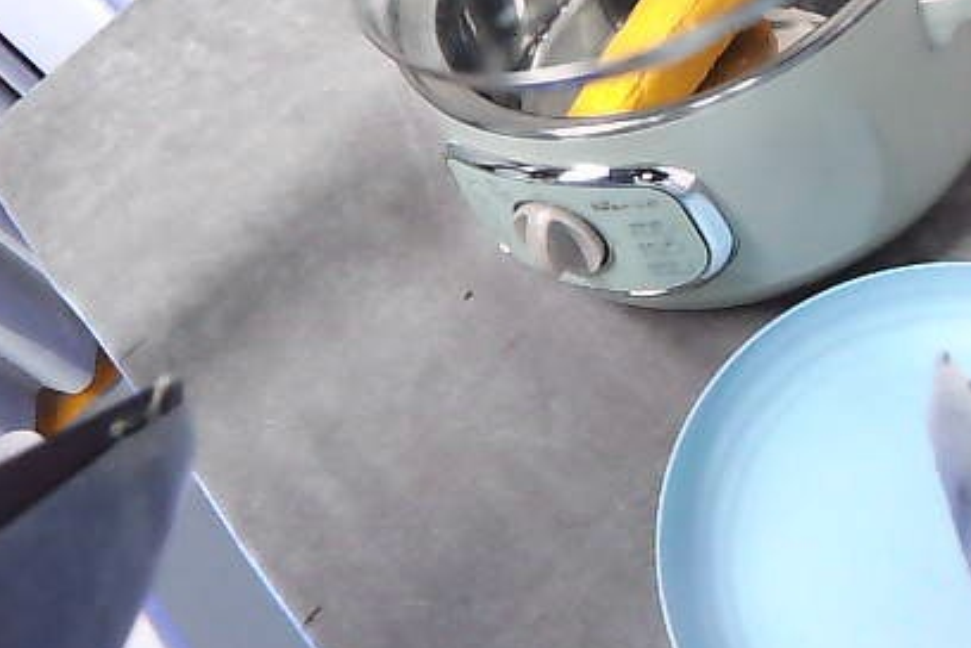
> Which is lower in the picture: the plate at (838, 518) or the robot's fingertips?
The plate at (838, 518) is lower in the picture.
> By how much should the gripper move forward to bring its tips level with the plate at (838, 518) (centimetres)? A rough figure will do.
Roughly 20 cm.
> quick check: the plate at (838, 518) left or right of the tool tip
From what I can see, right.
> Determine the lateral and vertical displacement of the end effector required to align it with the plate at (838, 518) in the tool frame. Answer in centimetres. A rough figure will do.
The alignment correction needed for the plate at (838, 518) in the gripper's own frame is 10 cm to the right and 17 cm down.
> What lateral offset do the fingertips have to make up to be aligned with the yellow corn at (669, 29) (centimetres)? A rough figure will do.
Maybe 4 cm to the right.
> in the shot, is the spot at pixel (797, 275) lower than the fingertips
Nope.
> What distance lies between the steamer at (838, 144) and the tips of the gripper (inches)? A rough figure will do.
I estimate 10 in.
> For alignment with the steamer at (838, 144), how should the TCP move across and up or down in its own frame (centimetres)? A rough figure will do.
Move the gripper 9 cm to the right and 4 cm down.
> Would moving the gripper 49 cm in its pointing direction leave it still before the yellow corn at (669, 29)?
Nope
